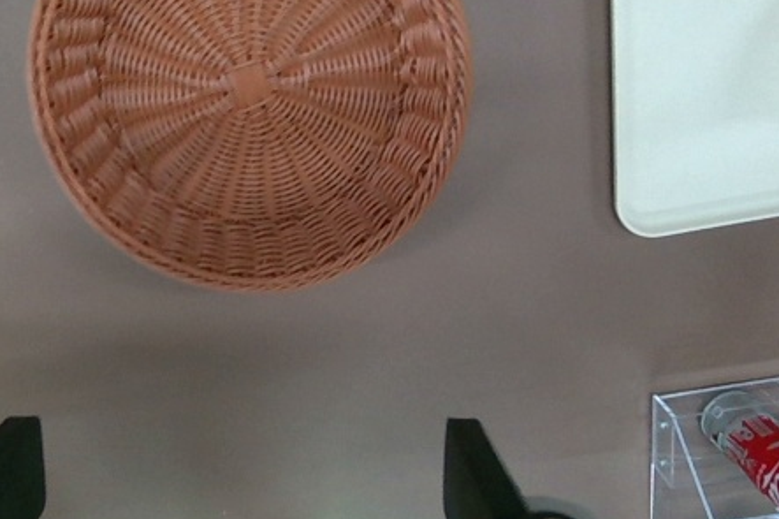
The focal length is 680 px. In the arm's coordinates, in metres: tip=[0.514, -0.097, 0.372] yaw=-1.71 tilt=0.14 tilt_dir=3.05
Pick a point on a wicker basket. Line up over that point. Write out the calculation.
Wicker basket: at (250, 64)
Going straight down, the gripper lands at: (277, 132)
Error right in the picture ≈ -0.018 m
Error up in the picture ≈ 0.050 m
Picture right, in the arm's axes = (cos(yaw), sin(yaw)) = (cos(-1.71), sin(-1.71)) = (-0.139, -0.990)
Picture up, in the arm's axes = (-sin(yaw), cos(yaw)) = (0.990, -0.139)
Move = error right * picture right + error up * picture up = -0.018 * (-0.139, -0.990) + 0.050 * (0.990, -0.139) = (0.052, 0.011) m
Target = tip + move = (0.514, -0.097) + (0.052, 0.011) = (0.566, -0.086) m
Distance to move = sqrt(0.052^2 + 0.011^2) = 0.053 m
Lined up before the move (within 0.02 m)? 0.053 >= 0.02, so no
